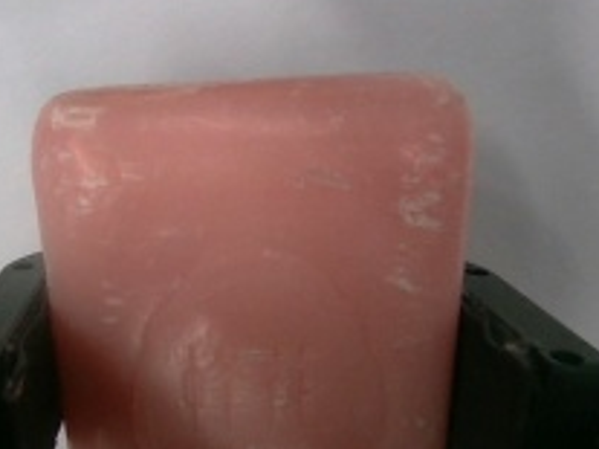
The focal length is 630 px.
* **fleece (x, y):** can't see any fleece
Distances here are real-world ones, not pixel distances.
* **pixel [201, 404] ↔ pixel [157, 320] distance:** 0.4in
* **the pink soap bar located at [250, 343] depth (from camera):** 2.6in
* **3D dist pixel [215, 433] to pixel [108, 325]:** 0.7in
